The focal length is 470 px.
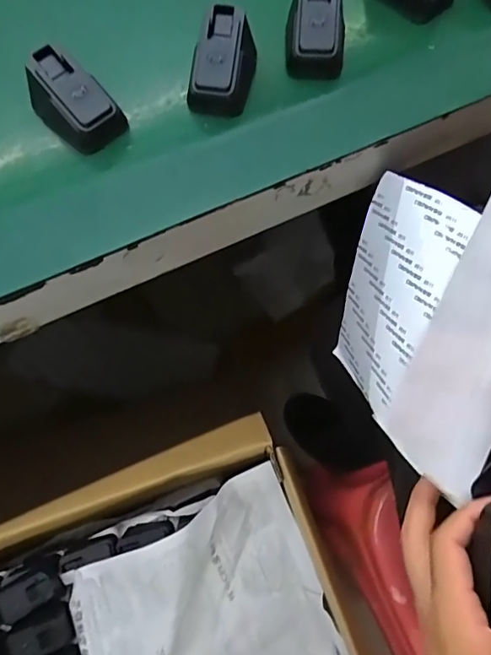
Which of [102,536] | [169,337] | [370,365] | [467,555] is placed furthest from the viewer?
[169,337]

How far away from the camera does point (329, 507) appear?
0.62 m

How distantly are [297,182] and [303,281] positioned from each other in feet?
2.52

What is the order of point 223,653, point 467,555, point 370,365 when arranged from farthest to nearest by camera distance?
point 223,653 > point 370,365 > point 467,555

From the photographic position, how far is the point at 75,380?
1.01 meters

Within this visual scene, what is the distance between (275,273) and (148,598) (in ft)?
2.35

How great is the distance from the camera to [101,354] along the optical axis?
3.254 ft

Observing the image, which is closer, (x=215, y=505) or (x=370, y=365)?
(x=370, y=365)

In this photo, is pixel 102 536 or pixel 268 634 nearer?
pixel 268 634

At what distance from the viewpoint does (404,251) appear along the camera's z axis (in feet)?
1.09

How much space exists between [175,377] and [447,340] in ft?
2.69

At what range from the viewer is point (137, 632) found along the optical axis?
1.653 feet

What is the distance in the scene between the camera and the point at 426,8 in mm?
374

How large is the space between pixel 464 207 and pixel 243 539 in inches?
17.34

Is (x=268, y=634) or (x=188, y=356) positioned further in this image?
(x=188, y=356)

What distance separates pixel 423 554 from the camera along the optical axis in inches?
10.57

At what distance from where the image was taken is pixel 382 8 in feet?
1.29

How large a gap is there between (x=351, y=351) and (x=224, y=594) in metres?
0.33

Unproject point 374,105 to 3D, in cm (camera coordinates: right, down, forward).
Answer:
(12.4, -21.4, 45.3)

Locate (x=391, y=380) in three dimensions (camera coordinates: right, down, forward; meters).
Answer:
(0.106, 0.038, 0.343)

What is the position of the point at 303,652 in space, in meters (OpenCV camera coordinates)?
(0.062, 0.351, 0.510)

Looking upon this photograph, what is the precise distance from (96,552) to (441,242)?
0.52 metres

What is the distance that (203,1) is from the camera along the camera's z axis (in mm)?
1026
